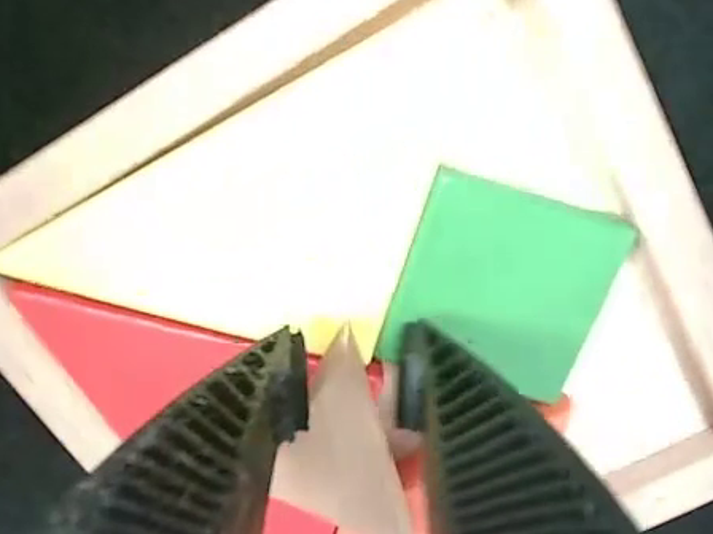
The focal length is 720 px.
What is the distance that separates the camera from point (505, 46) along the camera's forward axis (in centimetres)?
11.9

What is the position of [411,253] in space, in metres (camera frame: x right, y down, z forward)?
(0.010, -0.002, 0.126)

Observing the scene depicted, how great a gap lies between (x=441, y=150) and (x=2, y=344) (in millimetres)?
86

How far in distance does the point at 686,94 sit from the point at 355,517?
0.313 ft

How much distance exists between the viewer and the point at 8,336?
13.1cm

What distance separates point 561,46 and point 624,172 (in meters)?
0.03

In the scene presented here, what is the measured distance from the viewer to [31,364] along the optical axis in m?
0.13

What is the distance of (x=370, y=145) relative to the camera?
0.12 metres

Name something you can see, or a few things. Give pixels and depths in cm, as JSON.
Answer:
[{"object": "pale triangle", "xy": [342, 442], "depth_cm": 12.8}, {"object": "tray", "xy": [225, 83], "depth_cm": 12.0}]

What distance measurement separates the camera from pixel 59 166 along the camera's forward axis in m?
0.12

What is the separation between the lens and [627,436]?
0.481 ft

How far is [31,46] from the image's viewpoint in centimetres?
11.7

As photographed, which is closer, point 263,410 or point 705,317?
point 263,410

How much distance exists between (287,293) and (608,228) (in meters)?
0.06

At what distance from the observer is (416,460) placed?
14.2cm

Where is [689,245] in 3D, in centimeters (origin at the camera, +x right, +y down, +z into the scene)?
(6.0, -0.4, 13.0)
